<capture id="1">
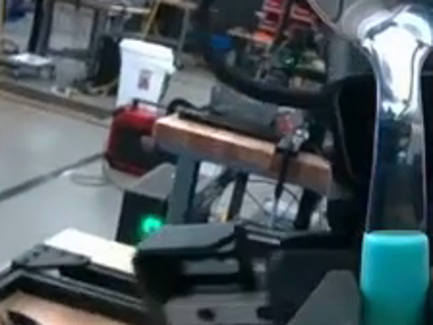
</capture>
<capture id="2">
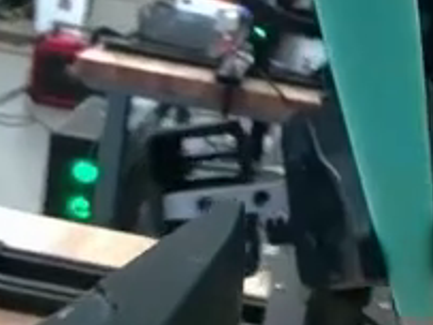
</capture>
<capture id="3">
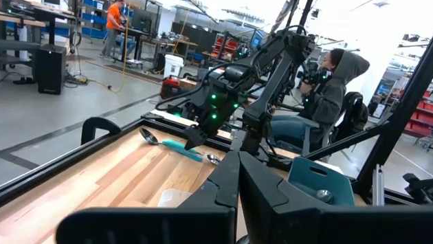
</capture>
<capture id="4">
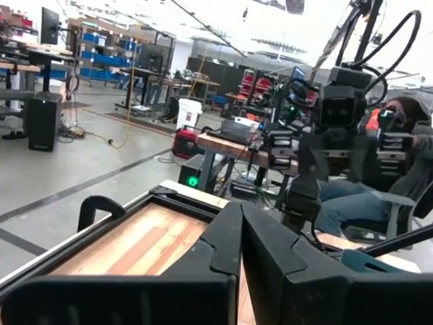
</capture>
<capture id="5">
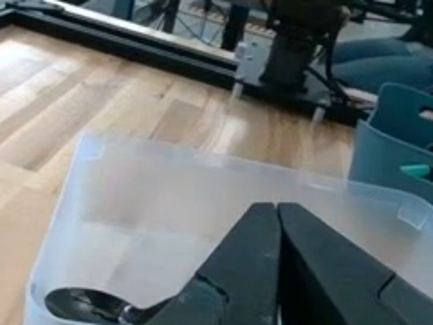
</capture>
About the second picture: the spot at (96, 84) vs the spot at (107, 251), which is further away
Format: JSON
{"estimate": "spot at (96, 84)"}
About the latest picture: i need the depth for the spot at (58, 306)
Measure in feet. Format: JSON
{"estimate_ft": 1}
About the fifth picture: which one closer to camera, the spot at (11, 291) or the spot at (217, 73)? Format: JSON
{"estimate": "spot at (11, 291)"}
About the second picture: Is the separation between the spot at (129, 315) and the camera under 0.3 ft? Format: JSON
{"estimate": true}
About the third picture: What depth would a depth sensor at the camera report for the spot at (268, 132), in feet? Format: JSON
{"estimate_ft": 2}
